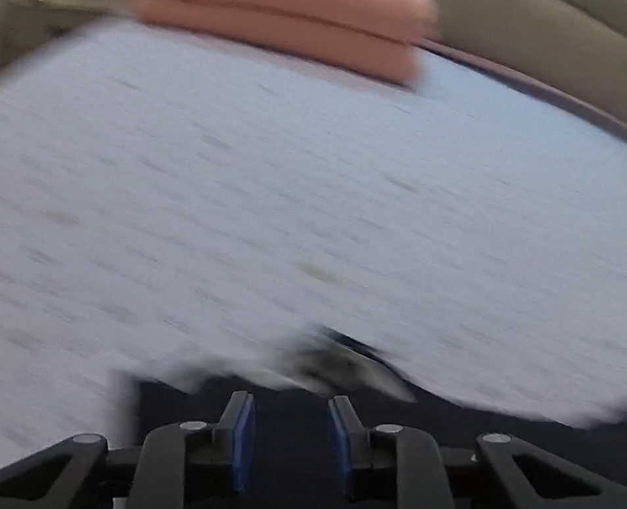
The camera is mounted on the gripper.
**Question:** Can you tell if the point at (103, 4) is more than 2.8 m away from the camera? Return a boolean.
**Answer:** false

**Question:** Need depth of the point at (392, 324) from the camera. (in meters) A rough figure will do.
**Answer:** 0.39 m

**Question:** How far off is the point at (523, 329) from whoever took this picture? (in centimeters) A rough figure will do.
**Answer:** 44 cm

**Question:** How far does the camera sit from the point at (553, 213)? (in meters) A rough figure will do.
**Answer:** 0.68 m

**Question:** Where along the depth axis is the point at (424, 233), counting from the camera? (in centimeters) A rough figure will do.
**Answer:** 51 cm

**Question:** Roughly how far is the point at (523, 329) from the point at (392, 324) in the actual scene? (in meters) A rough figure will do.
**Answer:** 0.15 m

